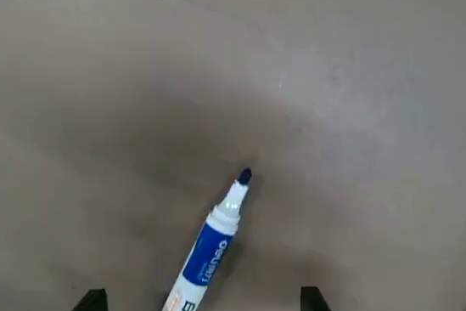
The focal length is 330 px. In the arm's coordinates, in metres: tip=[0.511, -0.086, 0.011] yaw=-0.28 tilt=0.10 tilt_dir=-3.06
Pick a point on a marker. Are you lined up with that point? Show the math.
Marker: at (213, 240)
Going straight down, the gripper lands at: (207, 290)
Error right in the image ≈ 0.003 m
Error up in the image ≈ 0.026 m
Image right, in the arm's axes = (cos(yaw), sin(yaw)) = (cos(-0.28), sin(-0.28)) = (0.961, -0.276)
Image up, in the arm's axes = (-sin(yaw), cos(yaw)) = (0.276, 0.961)
Move = error right * image right + error up * image up = 0.003 * (0.961, -0.276) + 0.026 * (0.276, 0.961) = (0.010, 0.024) m
New position = tip + move = (0.511, -0.086) + (0.010, 0.024) = (0.521, -0.062) m
Length of the move = sqrt(0.010^2 + 0.024^2) = 0.026 m
Lined up (within 0.02 m)? 0.026 >= 0.02, so no
